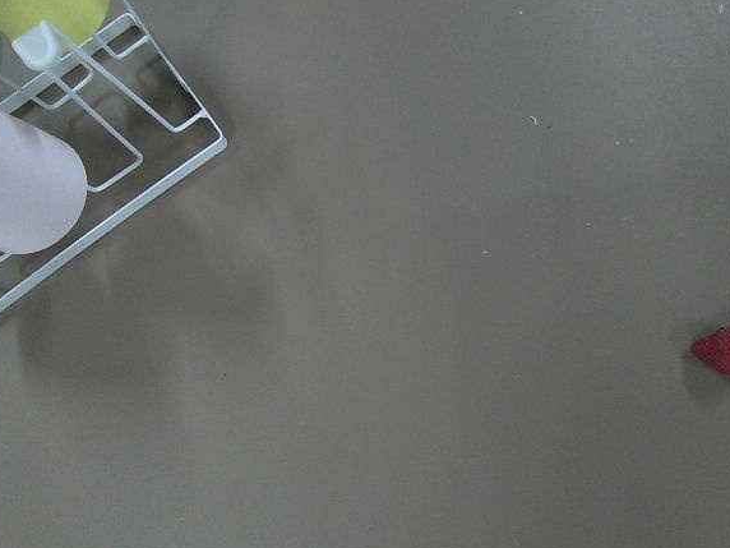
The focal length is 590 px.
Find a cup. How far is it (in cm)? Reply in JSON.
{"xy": [12, 180], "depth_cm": 30.3}
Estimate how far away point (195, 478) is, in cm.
40.0
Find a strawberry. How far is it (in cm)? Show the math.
Pixel: (726, 350)
Edges: (723, 327), (723, 373)
Size in the image = 373 - 327 = 46 px
Actual size ≈ 2.9 cm
Depth = focal length × actual size / size in the image = 590 × 2.9 / 46 = 37.2 cm
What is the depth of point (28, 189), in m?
0.32
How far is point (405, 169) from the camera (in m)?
0.43
